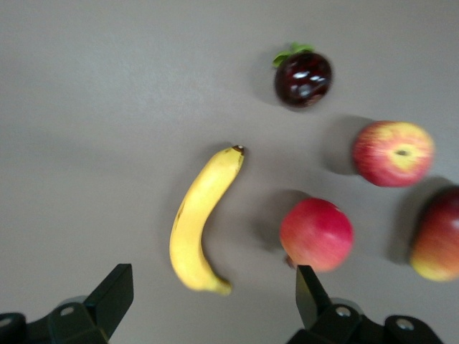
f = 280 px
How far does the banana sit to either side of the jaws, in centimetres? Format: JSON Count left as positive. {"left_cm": 2.6}
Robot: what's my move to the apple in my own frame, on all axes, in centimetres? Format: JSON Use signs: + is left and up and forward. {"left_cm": -17.2, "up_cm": 7.5, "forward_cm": 12.0}
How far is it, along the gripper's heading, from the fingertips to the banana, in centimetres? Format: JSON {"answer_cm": 15.8}
